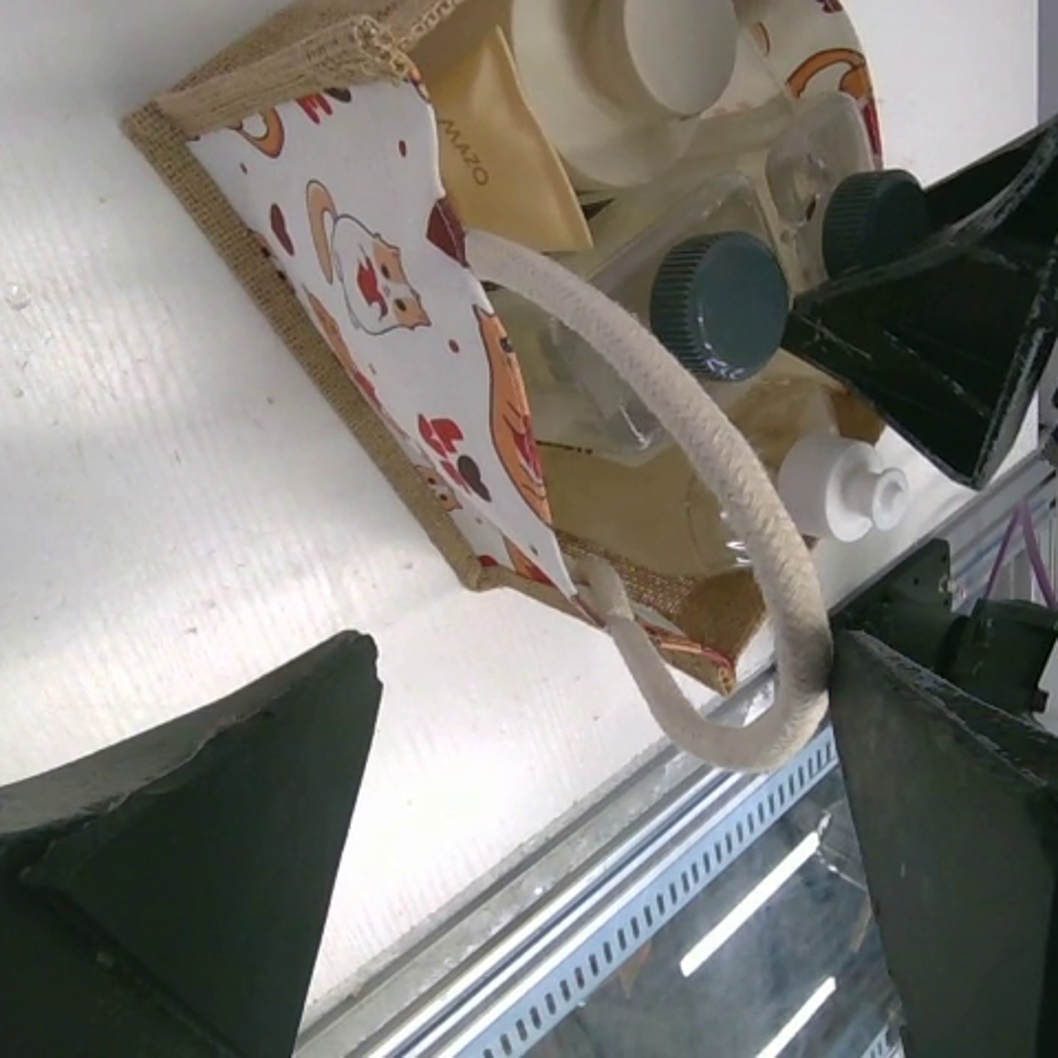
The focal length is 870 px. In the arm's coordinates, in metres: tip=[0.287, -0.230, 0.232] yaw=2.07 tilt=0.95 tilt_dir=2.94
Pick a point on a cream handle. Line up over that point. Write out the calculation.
Cream handle: pixel (763, 563)
Where the gripper would land: (211, 496)
Offset right in the image ≈ 0.014 m
Offset up in the image ≈ 0.015 m (measured in the arm's xy plane; from this camera angle, the point appears below the landing spot)
Image right, in the arm's axes = (cos(yaw), sin(yaw)) = (cos(2.07), sin(2.07)) = (-0.479, 0.878)
Image up, in the arm's axes = (-sin(yaw), cos(yaw)) = (-0.878, -0.479)
Move = offset right · image right + offset up · image up = 0.014 · (-0.479, 0.878) + 0.015 · (-0.878, -0.479) = (-0.020, 0.005) m
Target = tip + move = (0.287, -0.230) + (-0.020, 0.005) = (0.267, -0.225) m
Length of the move = √((-0.020)² + 0.005²) = 0.021 m
Lined up to begin with (within 0.02 m)? 0.021 ≥ 0.02, so no
